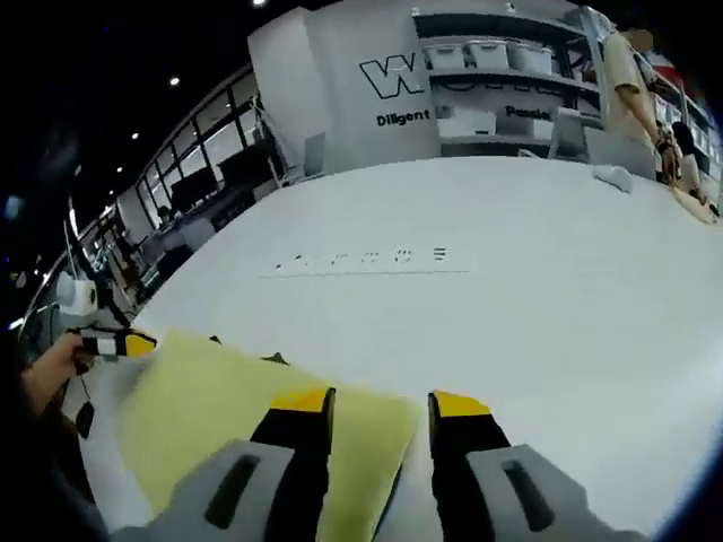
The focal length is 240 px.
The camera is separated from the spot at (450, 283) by 224 millimeters.
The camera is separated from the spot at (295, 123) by 1857 millimeters.
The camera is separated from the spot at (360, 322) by 214 millimeters.
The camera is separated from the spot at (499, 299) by 192 millimeters.
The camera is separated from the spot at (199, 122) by 2498 millimeters.
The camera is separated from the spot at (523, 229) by 267 millimeters.
